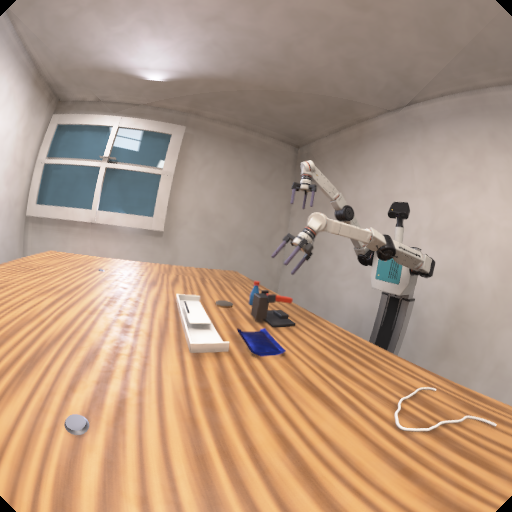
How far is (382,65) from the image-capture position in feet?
3.748

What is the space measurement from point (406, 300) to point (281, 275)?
102.40 inches

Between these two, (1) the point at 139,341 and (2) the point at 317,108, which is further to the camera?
(2) the point at 317,108

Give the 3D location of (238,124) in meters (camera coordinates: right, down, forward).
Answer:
(-0.285, -2.144, 2.979)

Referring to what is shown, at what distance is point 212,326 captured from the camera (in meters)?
0.752

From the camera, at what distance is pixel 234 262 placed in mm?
3335

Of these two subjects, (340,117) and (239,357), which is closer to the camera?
(239,357)

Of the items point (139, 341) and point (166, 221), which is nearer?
point (139, 341)

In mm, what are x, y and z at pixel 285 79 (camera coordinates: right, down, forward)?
(329, -1966, 1761)

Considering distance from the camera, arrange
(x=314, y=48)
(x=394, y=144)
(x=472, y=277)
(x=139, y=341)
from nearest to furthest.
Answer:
(x=139, y=341)
(x=472, y=277)
(x=314, y=48)
(x=394, y=144)

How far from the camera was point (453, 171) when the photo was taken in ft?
3.979

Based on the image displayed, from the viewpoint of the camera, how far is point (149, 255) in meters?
2.761

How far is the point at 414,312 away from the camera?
5.061ft

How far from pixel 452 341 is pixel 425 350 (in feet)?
0.935

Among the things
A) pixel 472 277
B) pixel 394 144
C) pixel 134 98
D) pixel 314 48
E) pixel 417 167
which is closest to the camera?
pixel 472 277

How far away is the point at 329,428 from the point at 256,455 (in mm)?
163

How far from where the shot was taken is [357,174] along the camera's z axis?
233.2cm

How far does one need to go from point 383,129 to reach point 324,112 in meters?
0.815

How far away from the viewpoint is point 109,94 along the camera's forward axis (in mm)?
1899

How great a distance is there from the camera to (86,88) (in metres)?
1.601

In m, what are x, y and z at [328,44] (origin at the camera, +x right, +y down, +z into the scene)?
(0.642, -1.874, 1.114)

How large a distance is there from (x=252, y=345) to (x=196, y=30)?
8.002 feet

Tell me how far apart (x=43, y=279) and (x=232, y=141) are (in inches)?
123.74
